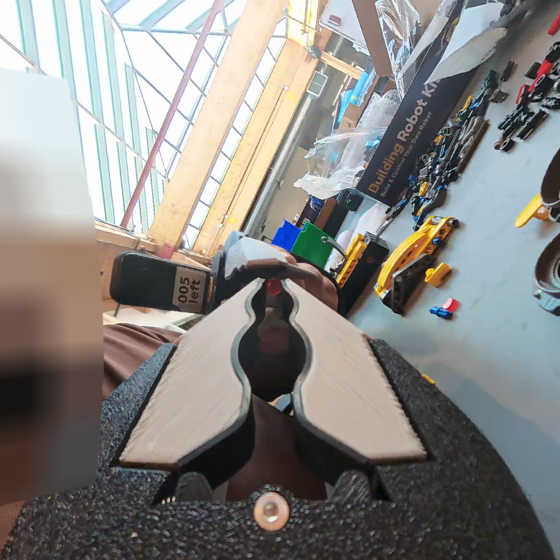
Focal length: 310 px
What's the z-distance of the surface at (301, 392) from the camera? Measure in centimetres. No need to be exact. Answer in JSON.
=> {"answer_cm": 8}
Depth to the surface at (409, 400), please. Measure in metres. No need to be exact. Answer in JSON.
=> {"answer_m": 0.07}
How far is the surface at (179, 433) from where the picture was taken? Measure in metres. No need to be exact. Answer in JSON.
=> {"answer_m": 0.06}
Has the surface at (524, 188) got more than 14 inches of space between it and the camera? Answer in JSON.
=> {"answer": false}
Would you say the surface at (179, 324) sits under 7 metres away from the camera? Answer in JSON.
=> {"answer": true}
